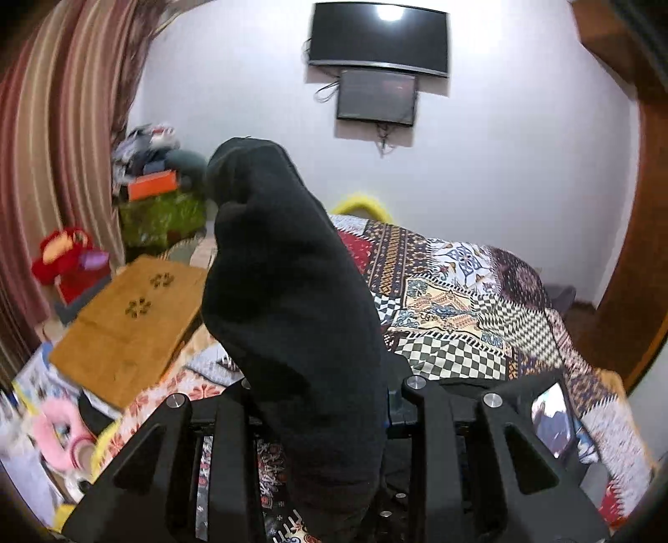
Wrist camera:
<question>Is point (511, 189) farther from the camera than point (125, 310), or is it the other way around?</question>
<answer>Point (511, 189)</answer>
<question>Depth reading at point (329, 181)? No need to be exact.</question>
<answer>136 centimetres</answer>
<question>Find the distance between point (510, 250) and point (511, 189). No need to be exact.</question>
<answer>39 centimetres</answer>
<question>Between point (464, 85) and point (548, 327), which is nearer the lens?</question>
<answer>Point (548, 327)</answer>
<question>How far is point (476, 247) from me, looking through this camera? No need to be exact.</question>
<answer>66 centimetres</answer>
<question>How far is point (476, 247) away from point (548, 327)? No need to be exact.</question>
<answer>31 centimetres</answer>
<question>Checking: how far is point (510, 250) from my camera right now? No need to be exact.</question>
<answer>134 centimetres</answer>
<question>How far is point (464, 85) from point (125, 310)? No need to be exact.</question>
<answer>169 centimetres</answer>
